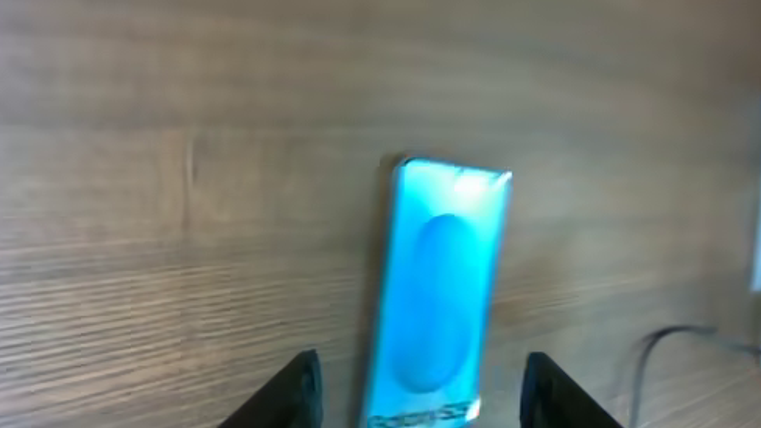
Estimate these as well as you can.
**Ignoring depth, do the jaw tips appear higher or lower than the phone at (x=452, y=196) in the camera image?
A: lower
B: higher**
A

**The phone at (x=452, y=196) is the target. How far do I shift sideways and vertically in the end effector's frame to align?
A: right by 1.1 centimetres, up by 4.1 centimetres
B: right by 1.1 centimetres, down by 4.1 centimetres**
B

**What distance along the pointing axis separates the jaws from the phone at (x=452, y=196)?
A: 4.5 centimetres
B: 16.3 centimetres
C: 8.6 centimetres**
B

